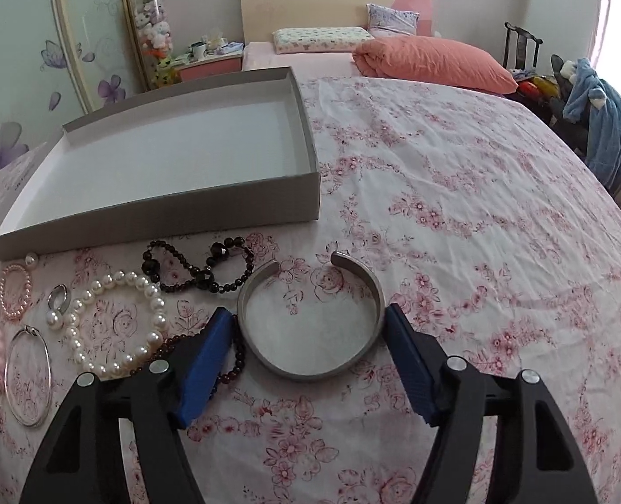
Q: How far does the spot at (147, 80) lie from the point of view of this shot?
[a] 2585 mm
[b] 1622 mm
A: b
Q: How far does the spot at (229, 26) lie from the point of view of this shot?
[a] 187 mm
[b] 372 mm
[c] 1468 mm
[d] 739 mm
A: c
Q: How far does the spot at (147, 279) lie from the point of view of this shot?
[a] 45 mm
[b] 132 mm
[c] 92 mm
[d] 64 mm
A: b
